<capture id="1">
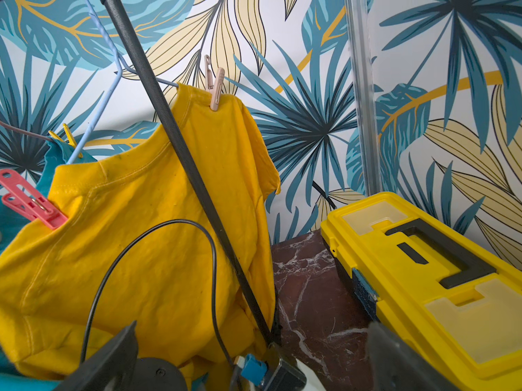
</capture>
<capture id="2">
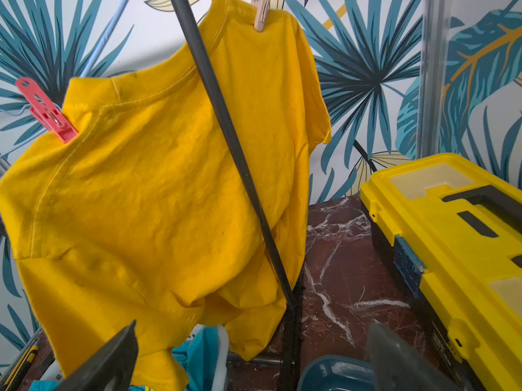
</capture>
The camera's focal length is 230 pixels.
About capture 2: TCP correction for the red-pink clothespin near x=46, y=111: left by 6.4 inches, up by 2.6 inches
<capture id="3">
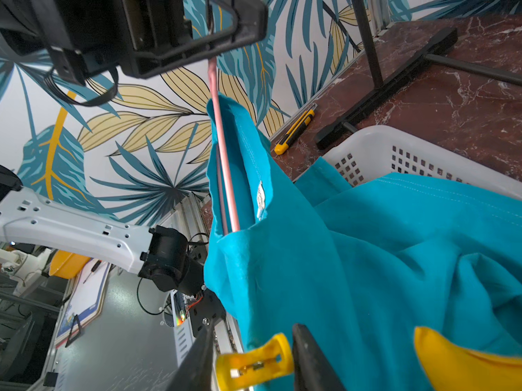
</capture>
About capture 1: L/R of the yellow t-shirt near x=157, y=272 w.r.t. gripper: left
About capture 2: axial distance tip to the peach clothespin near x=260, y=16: 12.1 inches
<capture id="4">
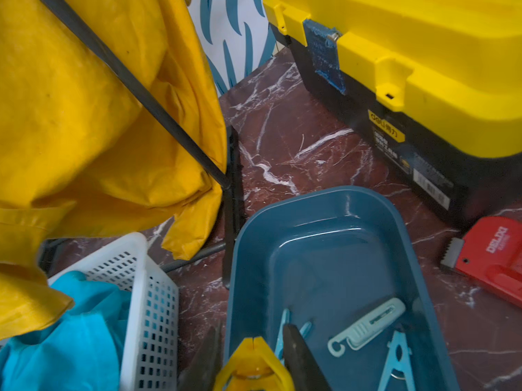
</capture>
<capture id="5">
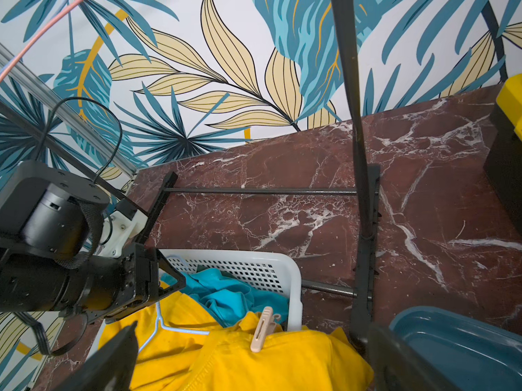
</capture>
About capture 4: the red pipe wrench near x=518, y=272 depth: 6.9 inches
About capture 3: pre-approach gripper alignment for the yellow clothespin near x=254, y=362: right by 0.0 inches, down by 0.3 inches
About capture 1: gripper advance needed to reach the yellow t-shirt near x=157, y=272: 5.3 inches
